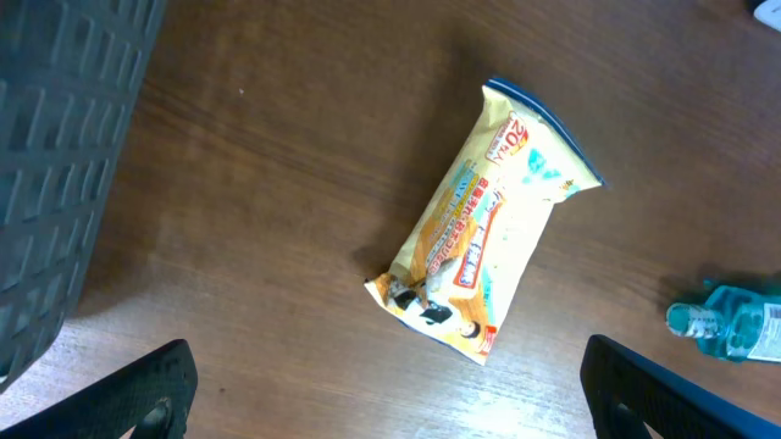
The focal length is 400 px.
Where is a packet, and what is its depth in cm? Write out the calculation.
Location: (446, 287)
Opposite edges: (416, 329), (554, 115)
Size in pixels = sqrt((554 - 416)^2 + (329 - 115)^2) = 255 px
True size ≈ 19.8 cm
Distance = focal length * true size / size in pixels = 400 * 19.8 / 255 = 31.1 cm
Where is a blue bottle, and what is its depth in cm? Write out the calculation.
Location: (734, 324)
Opposite edges: (723, 285), (723, 359)
Size in pixels = 359 - 285 = 74 px
True size ≈ 7.0 cm
Distance = focal length * true size / size in pixels = 400 * 7.0 / 74 = 37.8 cm
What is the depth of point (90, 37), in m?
0.189
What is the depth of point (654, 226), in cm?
38.3
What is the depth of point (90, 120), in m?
0.215
